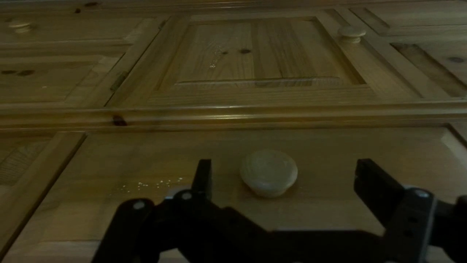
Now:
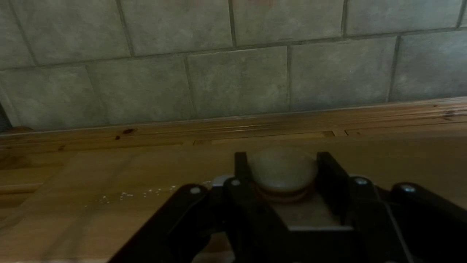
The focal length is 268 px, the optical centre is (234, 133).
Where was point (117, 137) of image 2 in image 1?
[77, 10]
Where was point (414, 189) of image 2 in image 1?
on the gripper
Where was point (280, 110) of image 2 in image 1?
out of view
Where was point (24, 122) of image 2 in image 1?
out of view
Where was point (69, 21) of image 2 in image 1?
out of view
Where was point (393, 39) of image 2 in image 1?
out of view
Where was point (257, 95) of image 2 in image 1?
out of view
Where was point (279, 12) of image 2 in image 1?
out of view
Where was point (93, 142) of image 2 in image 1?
[47, 13]
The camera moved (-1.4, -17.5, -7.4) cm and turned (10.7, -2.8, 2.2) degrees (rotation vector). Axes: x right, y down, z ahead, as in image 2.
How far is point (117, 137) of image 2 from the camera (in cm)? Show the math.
In image 1: (77, 10)
Lens distortion: small
Corrected for the turn = (77, 10) rotated by (-10.7, 2.8, -2.2) degrees = (100, 74)
Disparity in y = 74 - 137 = -63 px
Pixels from centre = 74 - 133 = -59 px
Depth = (focal length * move down - pixels from centre * move ahead) / disparity = (268 * (-17.5) - (-59) * (-7.4)) / (-63) = (-4690 - 436.6) / (-63) = -5126.6 / (-63) = 81.4 cm
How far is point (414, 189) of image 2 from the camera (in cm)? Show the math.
In image 1: it moves with the camera, so can't triangulate
Estimated depth ~ 11.6 cm
